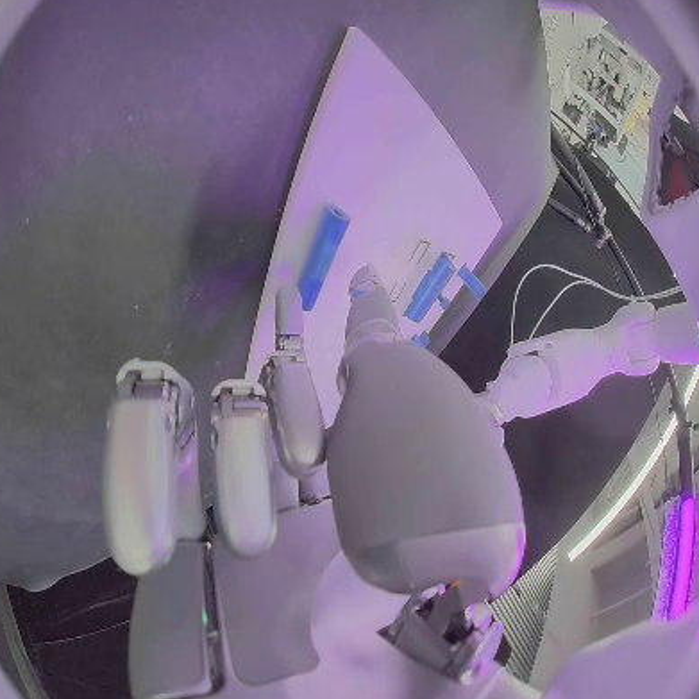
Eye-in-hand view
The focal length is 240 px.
What distance separates the surface at [229, 276] from the camera, in cm? Use a full sentence.
The distance from the camera to the surface at [229, 276] is 11.7 cm.

Which is further off, the surface at [533, 510] or the surface at [222, 292]? Use a full sentence.
Depth comparison of the surface at [533, 510] and the surface at [222, 292]: the farther is the surface at [533, 510].

Which one is less deep in the scene, the surface at [521, 269] or the surface at [210, 129]? Use a full sentence.
Comparing the surface at [521, 269] and the surface at [210, 129], the smaller distance from the camera belongs to the surface at [210, 129].

